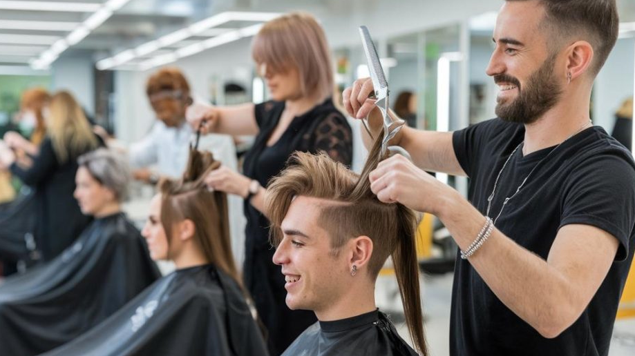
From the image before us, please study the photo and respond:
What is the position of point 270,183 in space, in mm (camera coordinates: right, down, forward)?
(-96, 11, 1636)

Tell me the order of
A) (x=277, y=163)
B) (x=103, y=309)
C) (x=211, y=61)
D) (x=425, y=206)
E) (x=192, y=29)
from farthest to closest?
(x=211, y=61) → (x=192, y=29) → (x=103, y=309) → (x=277, y=163) → (x=425, y=206)

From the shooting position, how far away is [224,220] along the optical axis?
2479mm

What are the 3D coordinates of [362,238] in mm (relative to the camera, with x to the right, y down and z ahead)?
(80, 108, 1443)

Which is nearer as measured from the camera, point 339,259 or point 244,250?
point 339,259

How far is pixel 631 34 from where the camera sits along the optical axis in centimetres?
424

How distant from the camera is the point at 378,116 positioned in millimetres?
1556

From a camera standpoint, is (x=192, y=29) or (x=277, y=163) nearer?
(x=277, y=163)

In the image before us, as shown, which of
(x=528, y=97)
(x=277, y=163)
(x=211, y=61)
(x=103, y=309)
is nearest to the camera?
(x=528, y=97)

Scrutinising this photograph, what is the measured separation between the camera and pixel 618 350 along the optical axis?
4572 mm

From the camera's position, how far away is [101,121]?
47.3ft

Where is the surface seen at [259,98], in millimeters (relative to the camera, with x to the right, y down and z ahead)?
(-681, -936, 9463)

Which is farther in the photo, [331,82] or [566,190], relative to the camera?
[331,82]

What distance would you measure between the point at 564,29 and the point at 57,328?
9.21 feet

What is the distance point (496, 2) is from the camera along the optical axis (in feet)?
17.3

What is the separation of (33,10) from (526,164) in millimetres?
6276

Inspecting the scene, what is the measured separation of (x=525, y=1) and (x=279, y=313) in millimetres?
1323

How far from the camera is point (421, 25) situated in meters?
6.29

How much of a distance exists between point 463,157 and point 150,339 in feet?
3.60

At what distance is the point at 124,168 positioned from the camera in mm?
3691

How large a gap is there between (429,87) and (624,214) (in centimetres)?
500

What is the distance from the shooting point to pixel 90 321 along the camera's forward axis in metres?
3.47

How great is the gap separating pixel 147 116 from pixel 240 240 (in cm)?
1060
